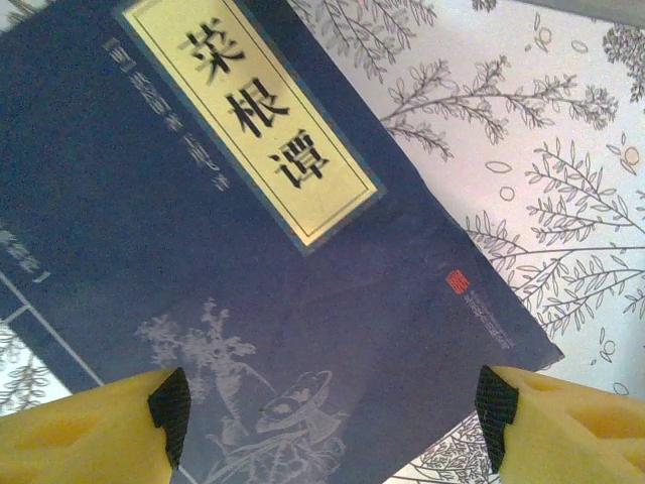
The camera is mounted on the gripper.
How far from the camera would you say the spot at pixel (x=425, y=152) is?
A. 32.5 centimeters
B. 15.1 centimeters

B

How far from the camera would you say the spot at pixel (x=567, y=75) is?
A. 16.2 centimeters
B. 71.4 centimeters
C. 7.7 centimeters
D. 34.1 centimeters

A

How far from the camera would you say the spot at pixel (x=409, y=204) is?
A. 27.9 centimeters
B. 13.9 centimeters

B

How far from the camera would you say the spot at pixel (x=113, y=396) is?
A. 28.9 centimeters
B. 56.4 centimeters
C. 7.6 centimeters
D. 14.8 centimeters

C

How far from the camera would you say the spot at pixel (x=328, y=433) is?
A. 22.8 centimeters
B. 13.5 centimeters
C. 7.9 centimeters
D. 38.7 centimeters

B

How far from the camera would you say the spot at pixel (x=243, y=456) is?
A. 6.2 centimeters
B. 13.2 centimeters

B

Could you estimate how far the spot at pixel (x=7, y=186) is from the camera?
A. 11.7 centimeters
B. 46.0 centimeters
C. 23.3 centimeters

A

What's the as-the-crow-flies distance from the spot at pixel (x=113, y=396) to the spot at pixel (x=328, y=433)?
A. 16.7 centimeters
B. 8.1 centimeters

B

